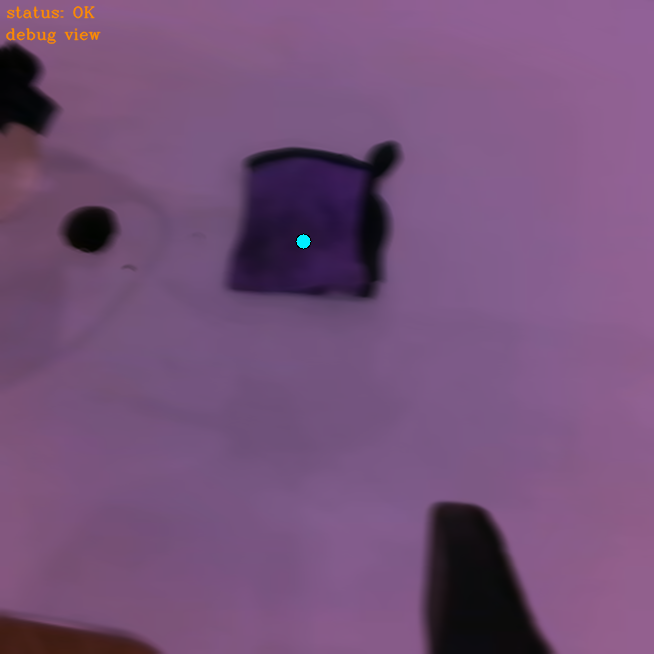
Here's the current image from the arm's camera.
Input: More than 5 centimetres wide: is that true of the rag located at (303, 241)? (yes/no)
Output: yes
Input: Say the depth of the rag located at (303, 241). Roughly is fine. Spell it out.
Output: fifty-eight centimetres
